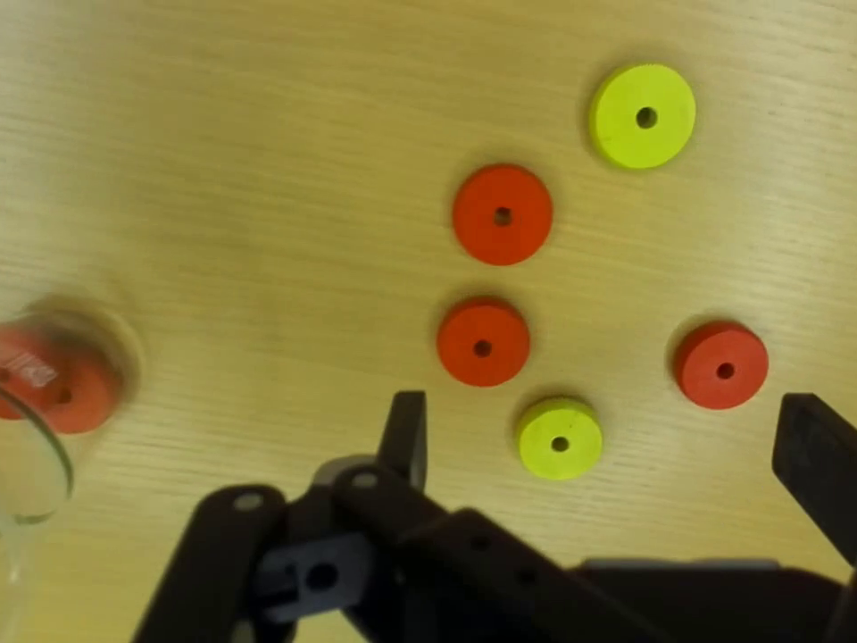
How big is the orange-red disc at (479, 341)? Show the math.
True size ≈ 3.7 cm
Opposite edges: (436, 341), (529, 341)
Size in the image = 529 - 436 = 93 px
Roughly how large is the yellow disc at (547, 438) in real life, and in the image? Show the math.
True size ≈ 3.6 cm
Opposite edges: (516, 441), (602, 435)
Size in the image = √((602 - 516)² + (441 - 435)²) = 86 px
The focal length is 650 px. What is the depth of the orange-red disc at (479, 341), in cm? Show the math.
Distance from the camera = focal length · true size / size in the image = 650 · 3.7 / 93 = 25.9 cm
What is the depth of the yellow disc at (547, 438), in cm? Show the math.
Distance from the camera = focal length · true size / size in the image = 650 · 3.6 / 86 = 27.2 cm
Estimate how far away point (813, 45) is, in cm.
23.1
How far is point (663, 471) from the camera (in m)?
0.297
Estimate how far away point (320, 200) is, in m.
0.245
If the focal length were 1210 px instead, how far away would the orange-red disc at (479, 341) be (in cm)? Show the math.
Distance from the camera = focal length · true size / size in the image = 1210 · 3.7 / 93 = 48.1 cm
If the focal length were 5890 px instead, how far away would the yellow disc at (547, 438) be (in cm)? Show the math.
Distance from the camera = focal length · true size / size in the image = 5890 · 3.6 / 86 = 246.6 cm
